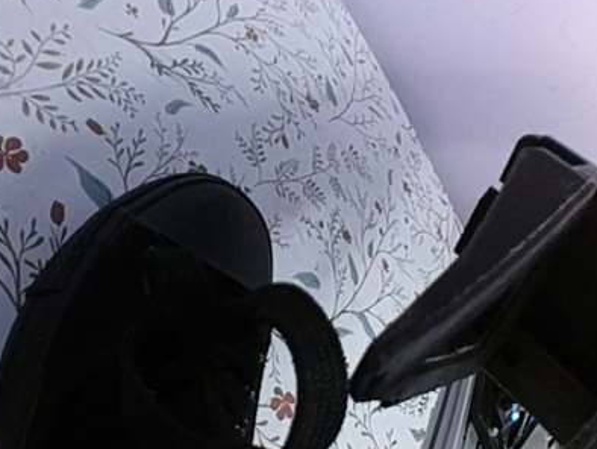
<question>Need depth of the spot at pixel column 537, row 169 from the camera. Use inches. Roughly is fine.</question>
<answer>Depth: 5 in.</answer>
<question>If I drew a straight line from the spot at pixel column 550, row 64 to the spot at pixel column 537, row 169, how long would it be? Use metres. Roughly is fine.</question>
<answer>roughly 0.57 m</answer>
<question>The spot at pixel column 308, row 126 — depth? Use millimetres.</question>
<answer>I'd say 384 mm.</answer>
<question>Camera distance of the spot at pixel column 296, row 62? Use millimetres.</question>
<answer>Around 415 mm.</answer>
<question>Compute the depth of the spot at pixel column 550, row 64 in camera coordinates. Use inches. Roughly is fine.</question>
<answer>Looks like 23 in.</answer>
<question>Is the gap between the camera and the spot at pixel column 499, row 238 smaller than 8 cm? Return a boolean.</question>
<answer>false</answer>
